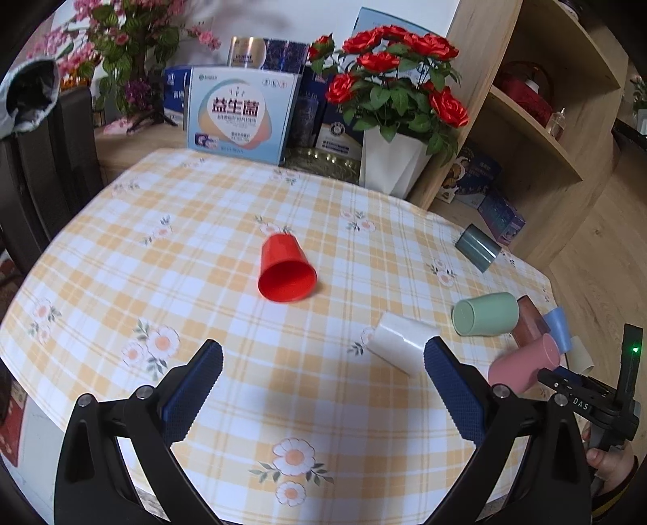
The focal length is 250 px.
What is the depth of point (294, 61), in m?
0.467
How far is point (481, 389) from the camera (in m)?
0.067
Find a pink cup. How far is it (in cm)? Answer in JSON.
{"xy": [515, 369], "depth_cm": 24.1}
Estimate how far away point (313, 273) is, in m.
0.275
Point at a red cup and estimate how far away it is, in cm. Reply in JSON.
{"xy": [288, 278], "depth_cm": 30.5}
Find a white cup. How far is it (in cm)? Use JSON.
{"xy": [398, 341], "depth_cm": 23.9}
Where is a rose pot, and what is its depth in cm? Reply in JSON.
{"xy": [389, 170], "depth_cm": 49.3}
